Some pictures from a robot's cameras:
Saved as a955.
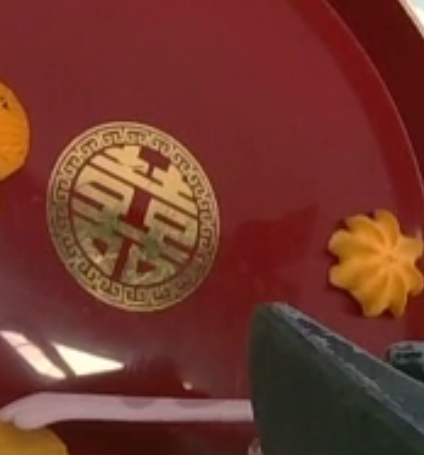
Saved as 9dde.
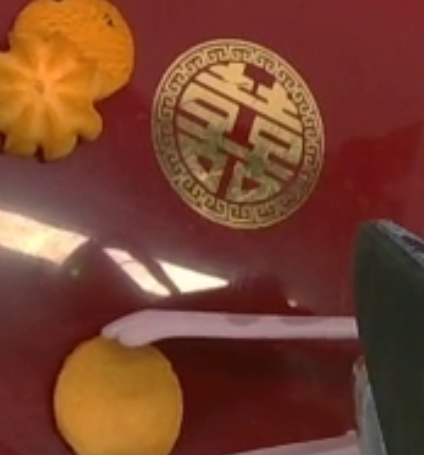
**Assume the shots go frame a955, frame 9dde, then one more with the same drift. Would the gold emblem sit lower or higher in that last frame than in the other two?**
higher

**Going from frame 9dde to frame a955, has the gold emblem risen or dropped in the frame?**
dropped

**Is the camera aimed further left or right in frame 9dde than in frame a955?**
left

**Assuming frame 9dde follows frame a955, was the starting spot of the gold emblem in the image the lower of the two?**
yes

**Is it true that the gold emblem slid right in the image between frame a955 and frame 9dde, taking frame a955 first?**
yes

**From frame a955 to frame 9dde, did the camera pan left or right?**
left

